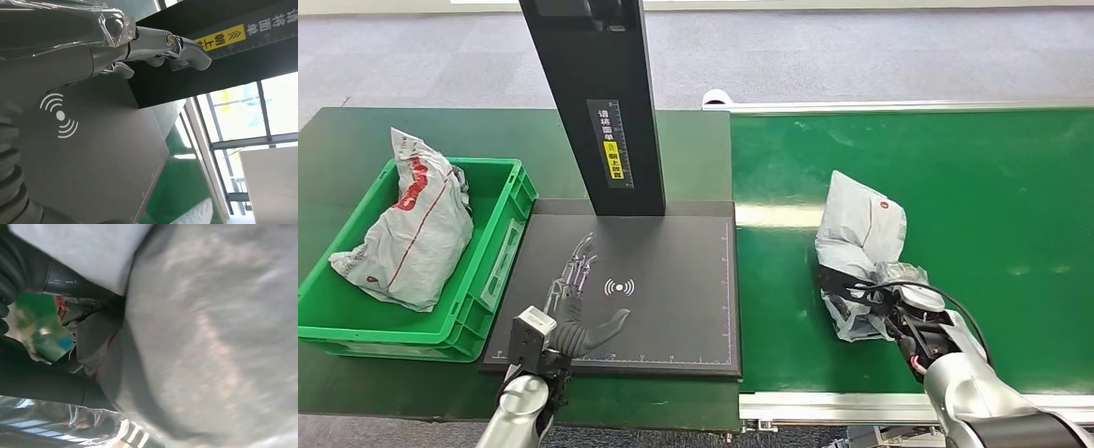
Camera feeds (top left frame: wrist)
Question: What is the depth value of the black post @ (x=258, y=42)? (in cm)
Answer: 27.7 cm

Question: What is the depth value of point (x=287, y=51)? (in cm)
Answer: 26.7 cm

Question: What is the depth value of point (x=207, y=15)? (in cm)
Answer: 29.0 cm

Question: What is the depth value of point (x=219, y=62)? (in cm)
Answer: 31.1 cm

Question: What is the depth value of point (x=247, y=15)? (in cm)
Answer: 26.9 cm

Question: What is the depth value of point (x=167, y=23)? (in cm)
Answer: 31.9 cm

